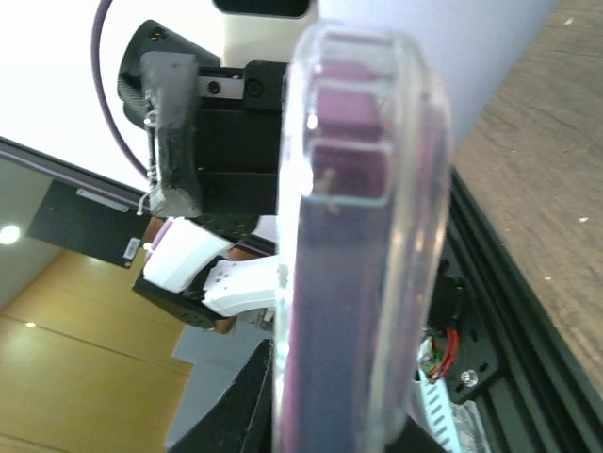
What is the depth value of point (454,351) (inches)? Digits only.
14.6
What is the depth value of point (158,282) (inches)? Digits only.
18.1
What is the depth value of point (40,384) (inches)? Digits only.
121.4
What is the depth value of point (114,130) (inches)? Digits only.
10.5
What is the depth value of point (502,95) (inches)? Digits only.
19.1
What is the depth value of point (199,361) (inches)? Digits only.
134.0
